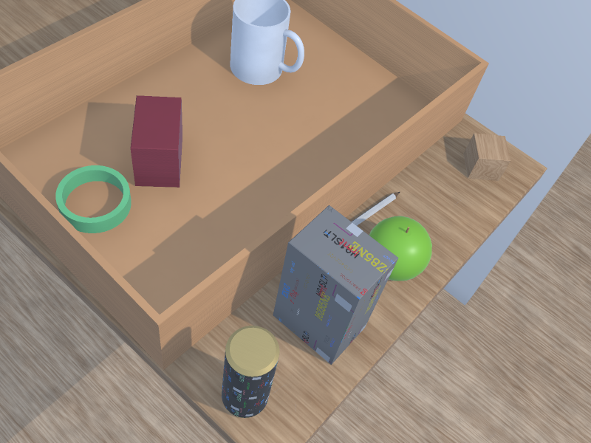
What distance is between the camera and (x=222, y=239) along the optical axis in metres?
0.865

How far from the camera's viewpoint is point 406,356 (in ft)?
5.210

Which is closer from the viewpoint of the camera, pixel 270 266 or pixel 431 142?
pixel 270 266

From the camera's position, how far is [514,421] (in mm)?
1530

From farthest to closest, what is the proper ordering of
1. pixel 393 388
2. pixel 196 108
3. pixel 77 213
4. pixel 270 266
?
pixel 393 388, pixel 196 108, pixel 77 213, pixel 270 266

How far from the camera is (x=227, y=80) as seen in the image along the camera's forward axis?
40.46 inches

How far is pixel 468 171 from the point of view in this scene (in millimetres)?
977

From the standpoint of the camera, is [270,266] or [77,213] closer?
[270,266]

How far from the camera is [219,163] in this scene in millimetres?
935

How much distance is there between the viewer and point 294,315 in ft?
2.538

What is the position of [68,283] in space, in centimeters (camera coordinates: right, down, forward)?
(-28.2, 7.6, 82.3)

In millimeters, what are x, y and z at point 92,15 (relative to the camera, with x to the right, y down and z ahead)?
(-329, -334, 1077)

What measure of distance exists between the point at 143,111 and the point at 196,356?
0.327 metres

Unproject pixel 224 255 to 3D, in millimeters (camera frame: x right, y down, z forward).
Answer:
(-92, 43, 852)

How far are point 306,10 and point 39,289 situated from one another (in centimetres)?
92.2

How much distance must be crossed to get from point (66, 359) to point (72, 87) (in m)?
0.771

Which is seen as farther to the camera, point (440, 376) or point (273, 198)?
point (440, 376)

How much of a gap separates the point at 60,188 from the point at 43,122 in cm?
13.7

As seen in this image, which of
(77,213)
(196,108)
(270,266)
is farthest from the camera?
(196,108)

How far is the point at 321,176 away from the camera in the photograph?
944 mm

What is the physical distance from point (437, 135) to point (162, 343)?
52.7 cm

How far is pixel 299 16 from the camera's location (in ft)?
3.721

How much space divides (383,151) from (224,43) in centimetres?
37.9
